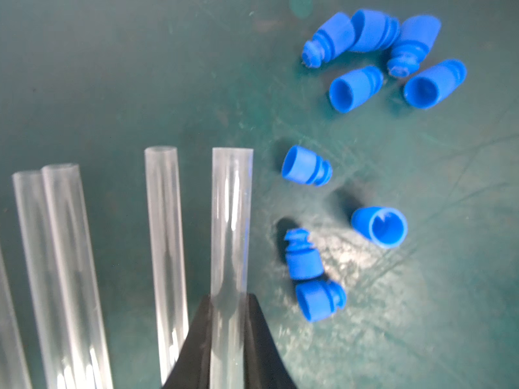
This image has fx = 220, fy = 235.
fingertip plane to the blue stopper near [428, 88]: 4.2 centimetres
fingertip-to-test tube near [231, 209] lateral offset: 0.2 centimetres to the right
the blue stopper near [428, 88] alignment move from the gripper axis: 8.9 centimetres to the right and 8.2 centimetres up
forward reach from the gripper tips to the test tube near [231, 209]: 3.1 centimetres
